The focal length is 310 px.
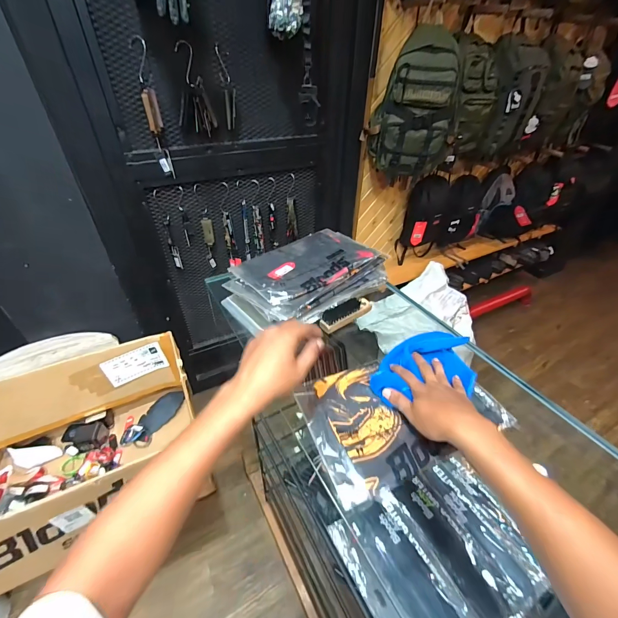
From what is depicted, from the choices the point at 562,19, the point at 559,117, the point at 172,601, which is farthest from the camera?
the point at 559,117

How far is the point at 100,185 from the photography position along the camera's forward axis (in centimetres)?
104.2

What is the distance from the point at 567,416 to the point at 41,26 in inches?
57.74

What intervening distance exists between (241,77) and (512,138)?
4.120 ft

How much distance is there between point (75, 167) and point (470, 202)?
6.066 ft

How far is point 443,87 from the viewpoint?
3.593ft

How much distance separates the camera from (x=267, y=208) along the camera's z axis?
4.598 feet

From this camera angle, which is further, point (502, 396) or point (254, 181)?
point (502, 396)

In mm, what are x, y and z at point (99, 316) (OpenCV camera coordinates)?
(-747, 26, 1112)

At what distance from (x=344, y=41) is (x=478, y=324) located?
215.9cm

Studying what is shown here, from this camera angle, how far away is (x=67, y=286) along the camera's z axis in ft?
3.326

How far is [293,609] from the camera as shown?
1.172m

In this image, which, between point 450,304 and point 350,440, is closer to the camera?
point 350,440

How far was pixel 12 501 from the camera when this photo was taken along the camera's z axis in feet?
3.298

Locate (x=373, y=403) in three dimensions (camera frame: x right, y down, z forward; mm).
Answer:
(107, 155, 515)

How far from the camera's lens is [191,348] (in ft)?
5.368

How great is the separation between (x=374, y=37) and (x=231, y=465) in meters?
1.850

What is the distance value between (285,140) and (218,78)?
1.073 ft

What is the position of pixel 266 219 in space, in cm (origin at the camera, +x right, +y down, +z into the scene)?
(-19.3, -40.8, 142.8)

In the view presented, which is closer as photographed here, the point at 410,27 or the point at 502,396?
the point at 410,27

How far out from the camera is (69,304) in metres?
1.048

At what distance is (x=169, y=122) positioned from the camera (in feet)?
3.416

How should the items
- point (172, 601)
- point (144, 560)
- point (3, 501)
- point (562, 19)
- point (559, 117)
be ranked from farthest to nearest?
1. point (559, 117)
2. point (562, 19)
3. point (172, 601)
4. point (3, 501)
5. point (144, 560)
